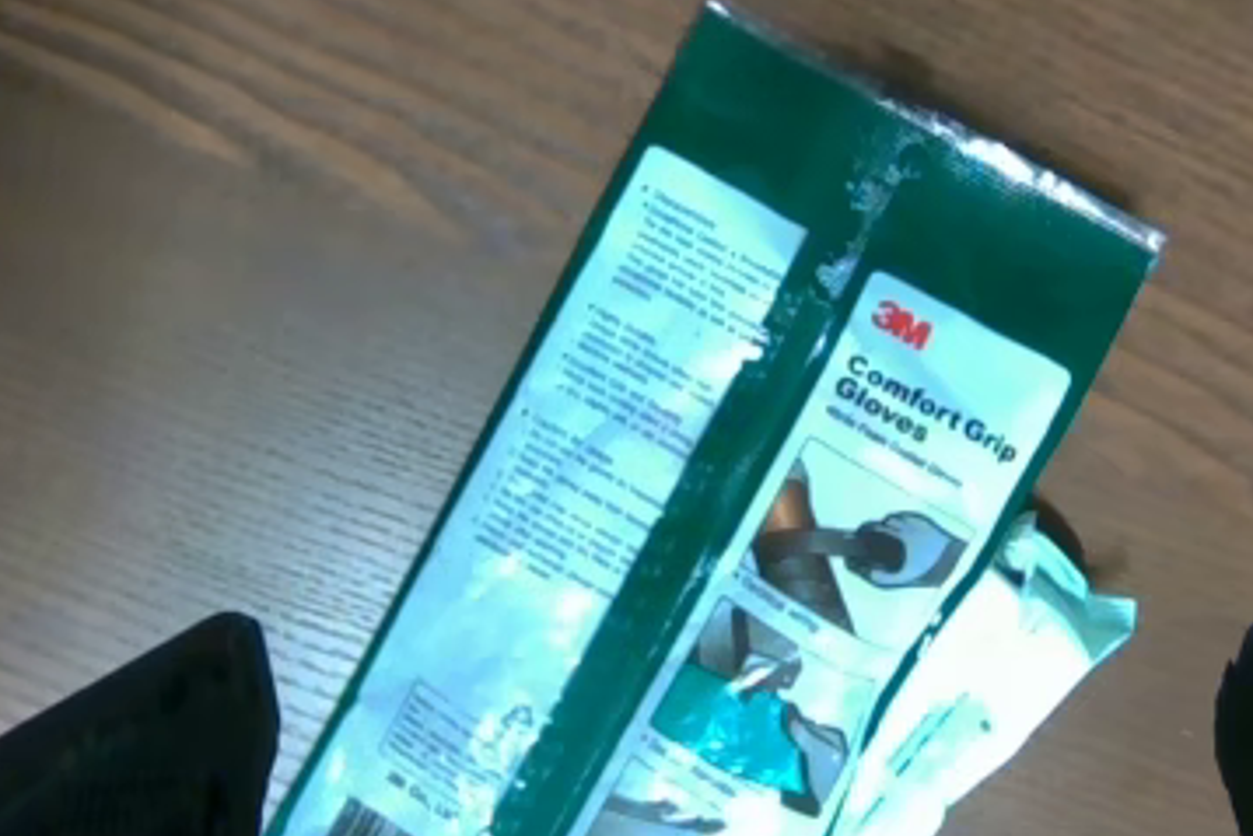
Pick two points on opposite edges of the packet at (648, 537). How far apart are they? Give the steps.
Physical size ~ 12.9 cm
Edges: (477, 447), (904, 673)
Size in pixels = sqrt((904 - 477)**2 + (673 - 447)**2) = 483 px
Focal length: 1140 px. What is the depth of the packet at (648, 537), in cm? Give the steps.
Depth = focal length * physical size / size in pixels = 1140 * 12.9 / 483 = 30.4 cm
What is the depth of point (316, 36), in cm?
31.0
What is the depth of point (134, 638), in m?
0.314
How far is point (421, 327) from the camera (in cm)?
31.6
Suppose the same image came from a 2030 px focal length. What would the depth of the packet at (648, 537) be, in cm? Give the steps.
Depth = focal length * physical size / size in pixels = 2030 * 12.9 / 483 = 54.2 cm
